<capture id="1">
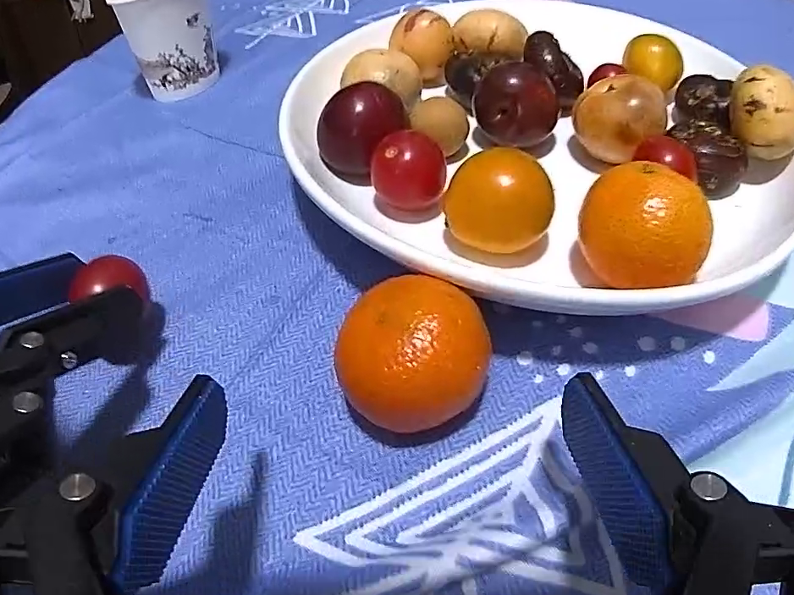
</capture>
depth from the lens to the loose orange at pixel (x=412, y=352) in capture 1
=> That's 5.2 in.
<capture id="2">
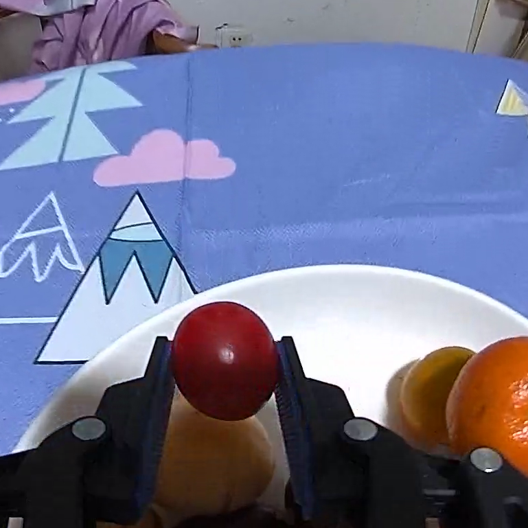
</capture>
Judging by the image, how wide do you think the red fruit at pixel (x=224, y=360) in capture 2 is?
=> It's about 1.1 in across.
